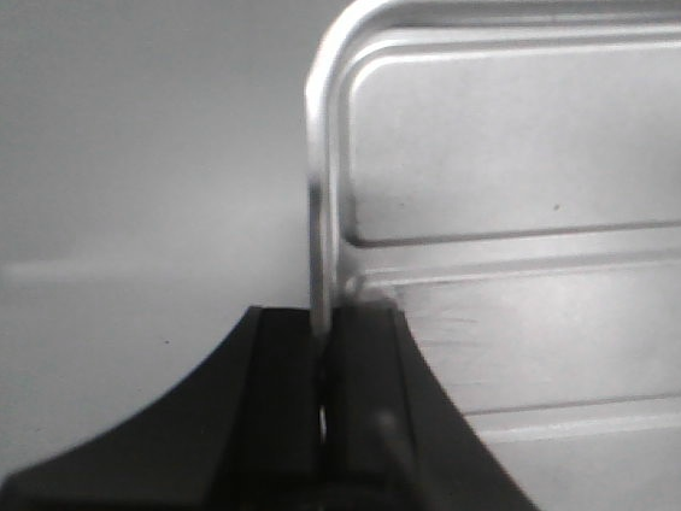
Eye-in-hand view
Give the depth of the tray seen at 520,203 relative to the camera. 140 mm.
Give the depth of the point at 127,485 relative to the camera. 58 mm.
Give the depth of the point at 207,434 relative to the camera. 72 mm.
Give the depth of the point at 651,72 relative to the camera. 132 mm.
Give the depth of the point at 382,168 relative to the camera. 129 mm.
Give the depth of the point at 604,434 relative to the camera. 155 mm.
